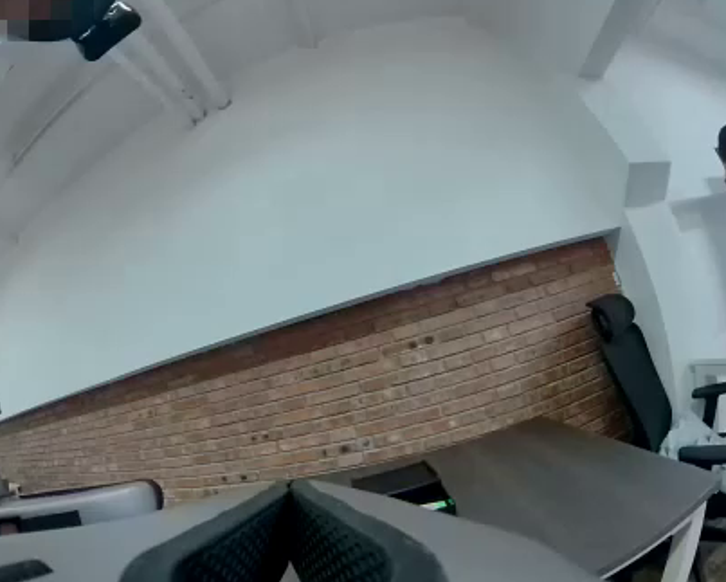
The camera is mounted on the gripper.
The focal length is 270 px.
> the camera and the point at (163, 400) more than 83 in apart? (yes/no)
No.
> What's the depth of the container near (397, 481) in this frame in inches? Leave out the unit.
26.3
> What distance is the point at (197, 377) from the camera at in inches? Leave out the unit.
43.6
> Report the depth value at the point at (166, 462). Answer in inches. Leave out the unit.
38.7
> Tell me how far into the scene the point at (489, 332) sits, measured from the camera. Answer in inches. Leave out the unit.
44.9
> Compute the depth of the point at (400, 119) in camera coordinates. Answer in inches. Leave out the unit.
50.1
